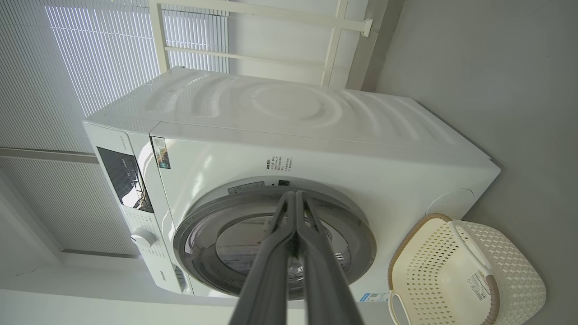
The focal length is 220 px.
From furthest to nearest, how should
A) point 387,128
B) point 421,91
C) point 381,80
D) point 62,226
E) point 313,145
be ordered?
1. point 62,226
2. point 381,80
3. point 421,91
4. point 387,128
5. point 313,145

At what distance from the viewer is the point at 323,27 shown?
3.716ft

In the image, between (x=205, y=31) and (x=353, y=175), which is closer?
(x=353, y=175)

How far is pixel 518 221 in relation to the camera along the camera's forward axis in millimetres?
427

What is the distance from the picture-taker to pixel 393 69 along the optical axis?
959mm

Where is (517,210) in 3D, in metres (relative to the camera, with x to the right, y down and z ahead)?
(0.464, 0.059, 0.430)

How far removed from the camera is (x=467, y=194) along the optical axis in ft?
1.584

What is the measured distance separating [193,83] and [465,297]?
886 mm

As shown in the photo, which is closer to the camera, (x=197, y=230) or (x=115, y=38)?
(x=197, y=230)

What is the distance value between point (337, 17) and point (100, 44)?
1.322 m

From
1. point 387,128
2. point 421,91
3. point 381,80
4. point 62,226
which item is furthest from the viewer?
point 62,226

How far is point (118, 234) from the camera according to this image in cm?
213.2

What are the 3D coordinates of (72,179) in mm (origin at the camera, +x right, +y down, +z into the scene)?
(-1755, -15, 1754)

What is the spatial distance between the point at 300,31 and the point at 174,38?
680 millimetres

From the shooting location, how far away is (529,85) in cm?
41.9

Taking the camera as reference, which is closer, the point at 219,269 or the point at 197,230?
the point at 197,230

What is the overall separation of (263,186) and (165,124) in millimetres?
215

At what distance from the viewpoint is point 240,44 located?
1187mm

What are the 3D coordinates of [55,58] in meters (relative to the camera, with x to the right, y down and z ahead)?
(-1.395, -0.735, 1.248)

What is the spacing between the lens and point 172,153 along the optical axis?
400 mm

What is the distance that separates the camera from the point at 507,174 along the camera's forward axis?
45.7cm

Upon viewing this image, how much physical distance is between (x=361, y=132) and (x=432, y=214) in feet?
0.774

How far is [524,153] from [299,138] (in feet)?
1.487
